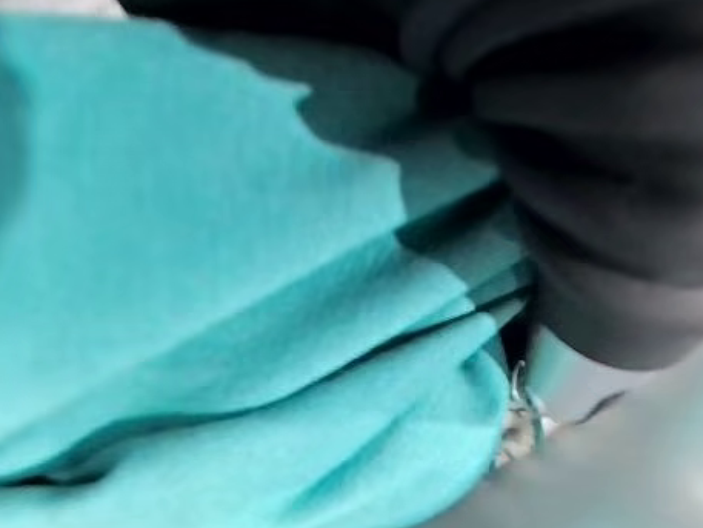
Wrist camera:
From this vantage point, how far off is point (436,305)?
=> around 7.1 centimetres
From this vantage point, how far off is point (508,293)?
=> around 7.5 centimetres
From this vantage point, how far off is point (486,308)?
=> around 7.6 centimetres
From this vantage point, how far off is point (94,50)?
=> around 7.8 centimetres
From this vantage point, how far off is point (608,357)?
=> around 6.9 centimetres
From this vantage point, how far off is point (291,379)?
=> around 7.2 centimetres
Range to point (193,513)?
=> around 7.6 centimetres
